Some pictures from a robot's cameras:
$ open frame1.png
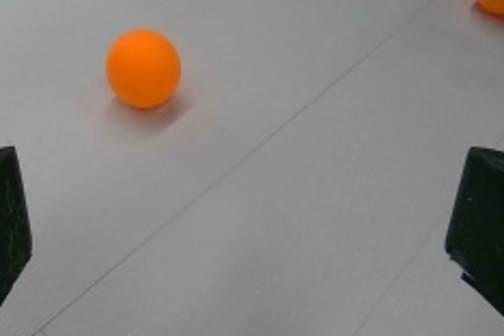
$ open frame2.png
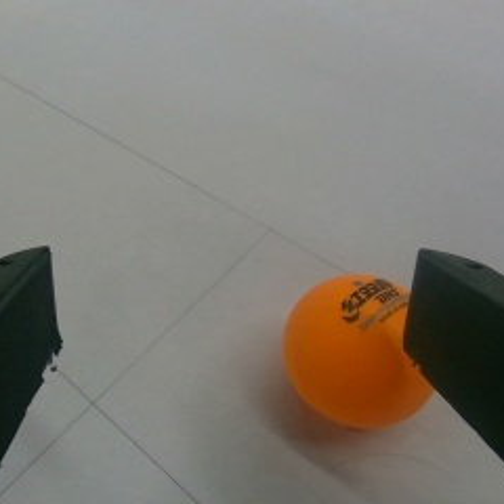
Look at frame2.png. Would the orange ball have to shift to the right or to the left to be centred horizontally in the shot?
Left

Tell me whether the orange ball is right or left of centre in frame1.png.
Left

